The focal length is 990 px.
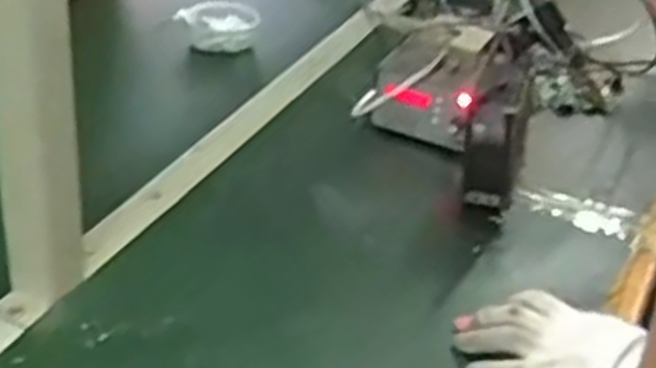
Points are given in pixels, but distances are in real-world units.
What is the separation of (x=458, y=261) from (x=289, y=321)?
0.581ft

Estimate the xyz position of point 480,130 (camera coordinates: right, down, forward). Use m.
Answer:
(0.131, -0.046, 0.862)

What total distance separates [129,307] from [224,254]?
0.325 ft

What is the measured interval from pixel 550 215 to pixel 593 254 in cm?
6.5

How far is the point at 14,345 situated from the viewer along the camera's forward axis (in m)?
0.704

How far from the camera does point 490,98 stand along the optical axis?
864 mm

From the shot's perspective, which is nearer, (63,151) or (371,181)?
(63,151)

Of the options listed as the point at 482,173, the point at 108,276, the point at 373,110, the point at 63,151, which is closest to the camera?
the point at 63,151

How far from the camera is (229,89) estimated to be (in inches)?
46.16

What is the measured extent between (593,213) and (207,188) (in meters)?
0.354

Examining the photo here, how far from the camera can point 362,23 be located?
4.017 feet

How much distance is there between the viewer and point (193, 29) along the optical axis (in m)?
1.162

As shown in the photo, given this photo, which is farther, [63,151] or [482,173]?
[482,173]

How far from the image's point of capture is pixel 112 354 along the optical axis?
701mm

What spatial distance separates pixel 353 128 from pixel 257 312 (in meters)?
0.312

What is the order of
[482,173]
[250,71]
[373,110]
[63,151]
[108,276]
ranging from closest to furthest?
[63,151] → [108,276] → [482,173] → [373,110] → [250,71]

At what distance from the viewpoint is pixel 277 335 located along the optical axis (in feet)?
2.374

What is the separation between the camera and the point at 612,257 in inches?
34.14

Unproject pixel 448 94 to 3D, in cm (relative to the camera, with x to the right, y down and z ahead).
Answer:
(11.7, -8.8, 97.5)

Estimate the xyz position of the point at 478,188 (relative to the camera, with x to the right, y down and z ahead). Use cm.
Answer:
(13.6, 0.5, 90.9)

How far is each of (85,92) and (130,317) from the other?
0.588m

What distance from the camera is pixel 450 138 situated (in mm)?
986
